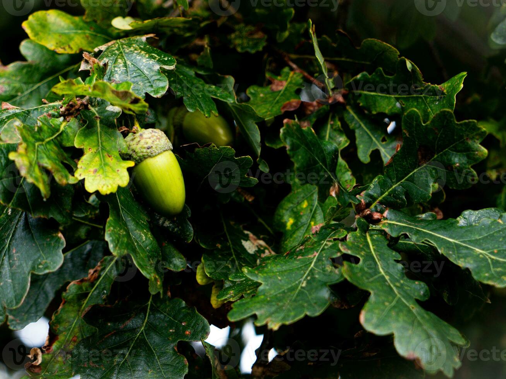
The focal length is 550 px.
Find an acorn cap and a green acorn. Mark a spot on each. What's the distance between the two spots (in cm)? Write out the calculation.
Acorn cap: at (147, 144), depth ≈ 17.4 cm
Green acorn: at (156, 171), depth ≈ 17.4 cm
Offset across the image ≈ 0.9 cm
Depth offset = 17.4 − 17.4 = 0.0 cm
Straight-line distance = √(offset across the image² + depth offset²) = √(0.9² + 0.0²) = 0.9 cm
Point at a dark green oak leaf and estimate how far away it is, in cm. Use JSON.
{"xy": [429, 159], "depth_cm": 17.6}
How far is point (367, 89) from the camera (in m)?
0.210
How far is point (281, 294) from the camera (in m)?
0.152
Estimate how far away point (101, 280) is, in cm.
19.9
